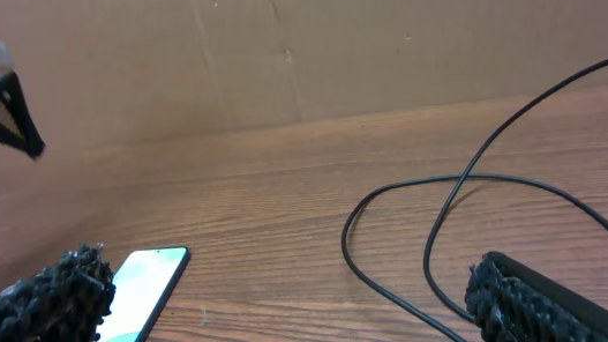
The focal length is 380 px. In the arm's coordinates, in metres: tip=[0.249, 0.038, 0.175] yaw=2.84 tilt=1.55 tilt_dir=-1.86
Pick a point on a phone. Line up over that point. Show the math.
Phone: at (148, 274)
Going straight down, the gripper lands: below the picture
Gap right in the picture ≈ -0.199 m
Gap up in the picture ≈ 0.206 m
Picture right, in the arm's axes = (cos(yaw), sin(yaw)) = (cos(2.84), sin(2.84)) = (-0.955, 0.297)
Picture up, in the arm's axes = (-sin(yaw), cos(yaw)) = (-0.297, -0.955)
Move = gap right × picture right + gap up × picture up = -0.199 × (-0.955, 0.297) + 0.206 × (-0.297, -0.955) = (0.129, -0.256) m
Target = tip + move = (0.249, 0.038) + (0.129, -0.256) = (0.378, -0.218) m
Distance to move = √(0.129² + (-0.256)²) = 0.287 m
Already lined up (within 0.02 m)? 0.287 ≥ 0.02, so no
